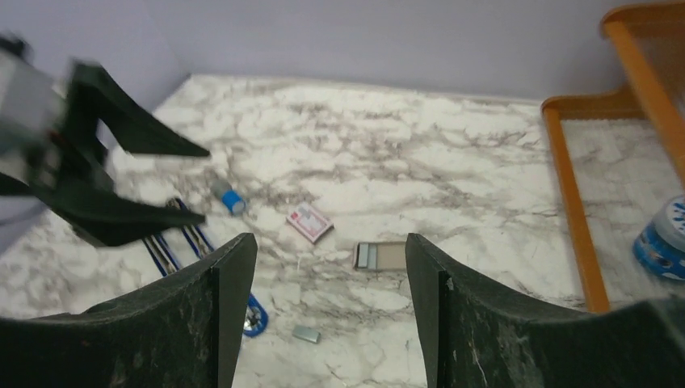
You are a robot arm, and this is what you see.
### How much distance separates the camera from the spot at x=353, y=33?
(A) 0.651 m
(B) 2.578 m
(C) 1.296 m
(A) 0.651 m

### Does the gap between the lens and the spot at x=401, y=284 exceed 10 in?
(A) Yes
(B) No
(A) Yes

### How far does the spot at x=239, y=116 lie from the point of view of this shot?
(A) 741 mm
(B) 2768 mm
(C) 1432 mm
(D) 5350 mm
(A) 741 mm

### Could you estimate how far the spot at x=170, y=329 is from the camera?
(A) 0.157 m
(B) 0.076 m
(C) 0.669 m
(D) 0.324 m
(B) 0.076 m

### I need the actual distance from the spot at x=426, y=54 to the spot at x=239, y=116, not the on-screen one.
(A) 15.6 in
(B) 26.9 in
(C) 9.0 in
(A) 15.6 in

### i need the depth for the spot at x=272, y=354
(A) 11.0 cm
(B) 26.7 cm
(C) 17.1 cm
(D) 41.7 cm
(D) 41.7 cm

